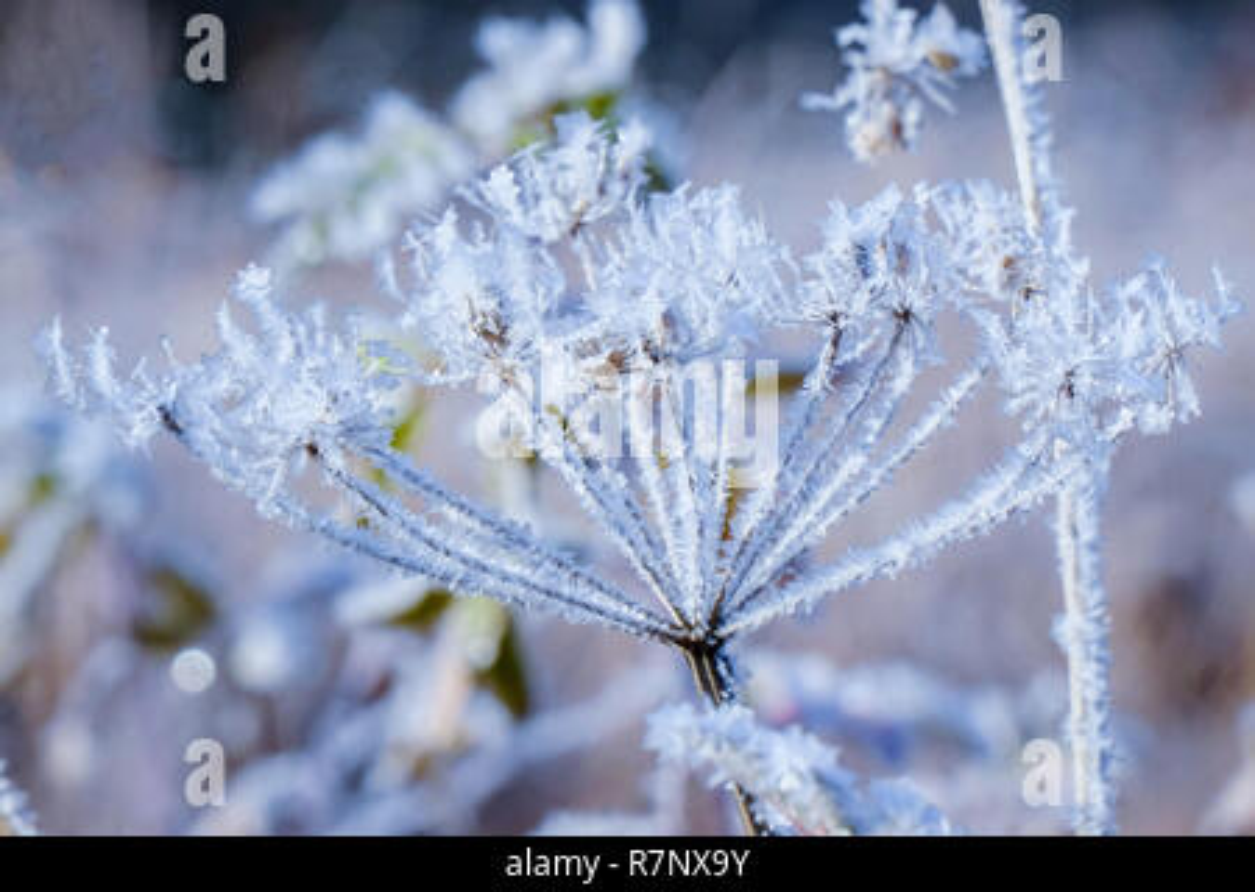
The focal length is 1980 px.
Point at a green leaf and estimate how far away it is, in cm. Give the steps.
Pixel: (508, 673)
Endpoints: (497, 606), (511, 714)
Size in pixels = √((511 - 497)² + (714 - 606)²) = 109 px
Real size ≈ 1.4 cm
Distance = focal length × real size / size in pixels = 1980 × 1.4 / 109 = 25.4 cm
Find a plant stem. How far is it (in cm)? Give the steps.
Pixel: (720, 695)
Endpoints: (698, 642), (757, 834)
Size in pixels = √((757 - 698)² + (834 - 642)²) = 201 px
Real size ≈ 1.3 cm
Distance = focal length × real size / size in pixels = 1980 × 1.3 / 201 = 12.8 cm
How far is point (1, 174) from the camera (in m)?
0.34
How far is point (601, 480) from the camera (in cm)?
13.2
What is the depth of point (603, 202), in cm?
14.1
